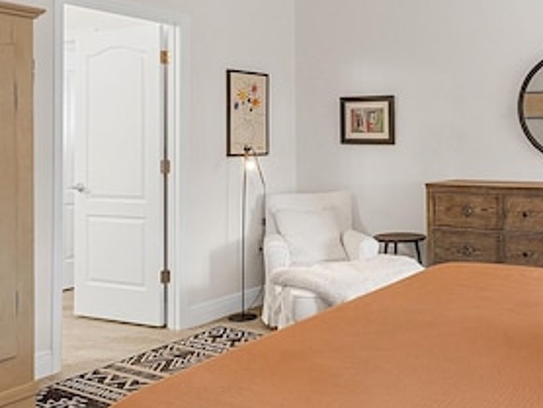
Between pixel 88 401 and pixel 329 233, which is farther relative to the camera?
pixel 329 233

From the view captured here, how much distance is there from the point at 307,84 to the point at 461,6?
57.4 inches

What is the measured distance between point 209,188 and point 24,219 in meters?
1.71

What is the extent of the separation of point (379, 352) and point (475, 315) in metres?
0.45

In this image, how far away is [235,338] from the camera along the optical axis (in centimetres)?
445

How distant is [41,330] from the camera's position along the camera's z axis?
393cm

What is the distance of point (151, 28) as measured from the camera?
4741 millimetres

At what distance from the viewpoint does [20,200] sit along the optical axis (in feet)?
10.7

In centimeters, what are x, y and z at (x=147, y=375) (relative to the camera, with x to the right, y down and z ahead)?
(-64, 92, 385)

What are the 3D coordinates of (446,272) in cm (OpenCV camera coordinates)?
(70, 27, 259)

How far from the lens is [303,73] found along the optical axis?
17.8ft

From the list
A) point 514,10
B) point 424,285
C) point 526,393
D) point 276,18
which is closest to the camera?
point 526,393

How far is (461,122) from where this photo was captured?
454cm

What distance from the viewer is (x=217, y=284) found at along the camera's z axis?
4997 mm

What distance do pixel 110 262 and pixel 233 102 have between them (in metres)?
1.46

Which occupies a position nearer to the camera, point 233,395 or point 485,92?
point 233,395

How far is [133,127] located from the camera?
4908 millimetres

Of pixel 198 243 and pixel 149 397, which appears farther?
pixel 198 243

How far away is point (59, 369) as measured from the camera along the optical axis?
4.02 meters

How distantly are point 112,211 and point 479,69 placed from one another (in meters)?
2.84

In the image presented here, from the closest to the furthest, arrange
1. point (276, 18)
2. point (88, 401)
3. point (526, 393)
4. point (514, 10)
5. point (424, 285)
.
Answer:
point (526, 393), point (424, 285), point (88, 401), point (514, 10), point (276, 18)

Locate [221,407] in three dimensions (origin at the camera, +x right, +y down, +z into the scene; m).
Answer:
(-0.09, 0.40, 1.39)

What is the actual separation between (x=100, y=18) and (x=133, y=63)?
1037 mm
